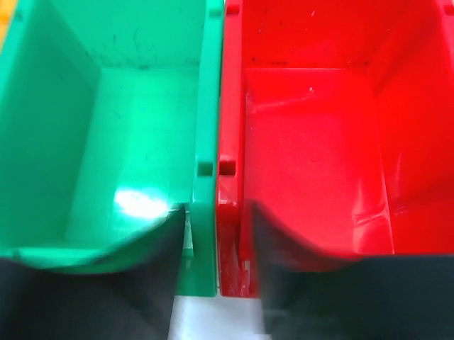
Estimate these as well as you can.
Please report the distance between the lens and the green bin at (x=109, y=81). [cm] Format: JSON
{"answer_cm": 23}
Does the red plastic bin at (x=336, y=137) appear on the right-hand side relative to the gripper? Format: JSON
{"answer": true}
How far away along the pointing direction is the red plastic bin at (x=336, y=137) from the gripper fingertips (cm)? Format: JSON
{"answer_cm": 7}
